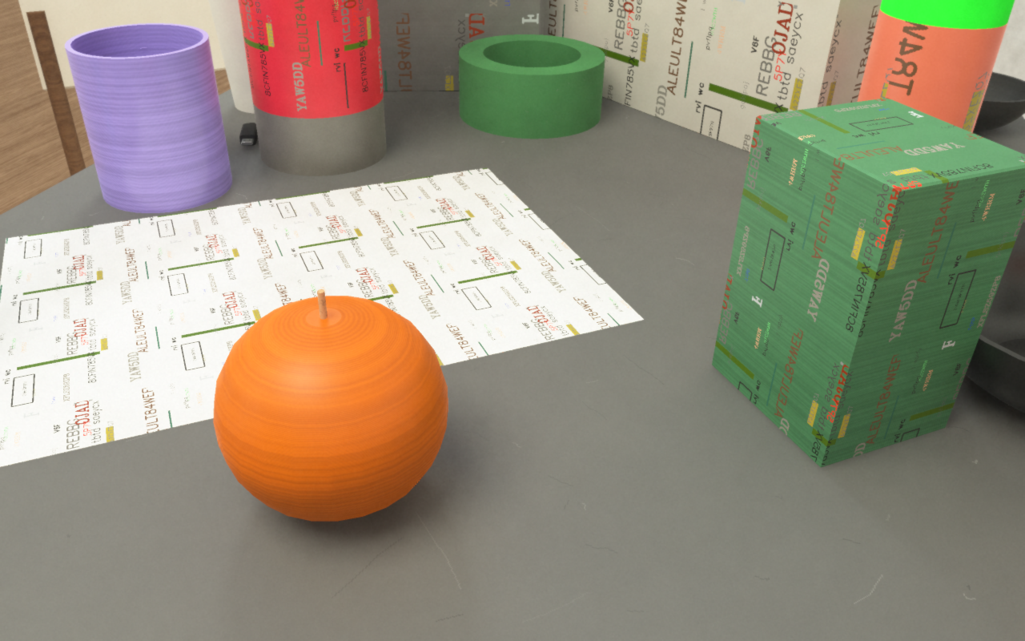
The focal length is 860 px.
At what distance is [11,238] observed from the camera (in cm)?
49.2

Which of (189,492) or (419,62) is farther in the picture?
(419,62)

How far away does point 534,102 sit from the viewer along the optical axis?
0.629 meters

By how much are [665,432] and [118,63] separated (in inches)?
14.12

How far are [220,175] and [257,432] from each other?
1.037 ft

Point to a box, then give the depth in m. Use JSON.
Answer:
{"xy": [864, 271], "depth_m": 0.299}

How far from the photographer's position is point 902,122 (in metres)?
0.331

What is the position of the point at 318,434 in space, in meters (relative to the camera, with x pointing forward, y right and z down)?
(0.269, -0.061, 0.036)

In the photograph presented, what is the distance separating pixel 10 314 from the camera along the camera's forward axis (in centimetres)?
42.4

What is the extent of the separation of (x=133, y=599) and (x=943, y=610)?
0.268 m

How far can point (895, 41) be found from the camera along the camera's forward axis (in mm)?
486

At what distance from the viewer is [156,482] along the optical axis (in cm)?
32.8

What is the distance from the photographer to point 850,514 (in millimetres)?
322

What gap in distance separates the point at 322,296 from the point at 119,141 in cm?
28.9

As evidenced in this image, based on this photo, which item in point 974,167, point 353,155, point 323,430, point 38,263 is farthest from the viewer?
point 353,155

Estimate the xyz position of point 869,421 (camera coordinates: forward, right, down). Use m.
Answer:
(0.339, 0.141, 0.040)

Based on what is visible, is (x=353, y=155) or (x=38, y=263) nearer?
(x=38, y=263)

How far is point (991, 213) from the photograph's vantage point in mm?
303
